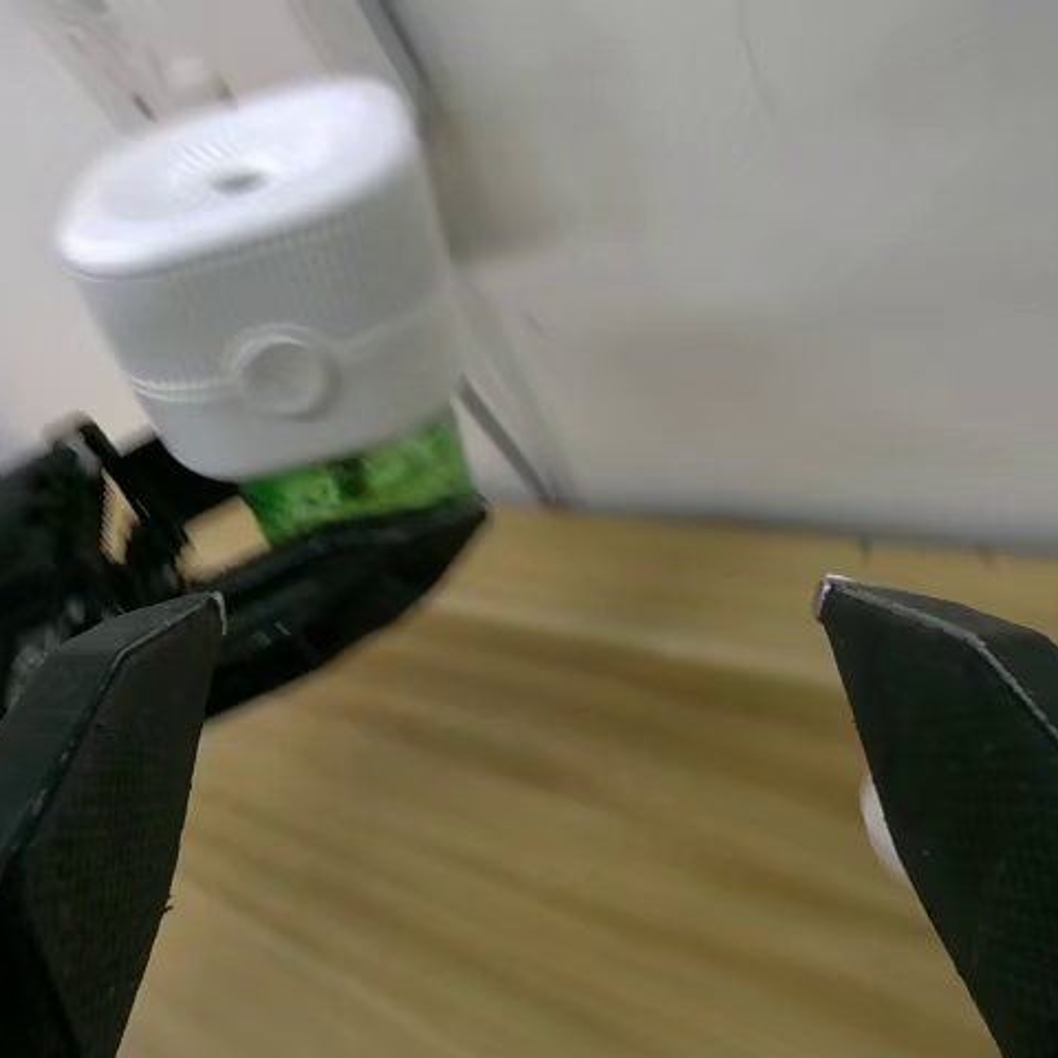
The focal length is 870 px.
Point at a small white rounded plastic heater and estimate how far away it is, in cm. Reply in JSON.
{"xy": [256, 254], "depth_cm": 11.7}
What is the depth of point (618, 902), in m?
0.253
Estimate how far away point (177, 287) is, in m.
0.120
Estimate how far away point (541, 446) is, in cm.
35.8
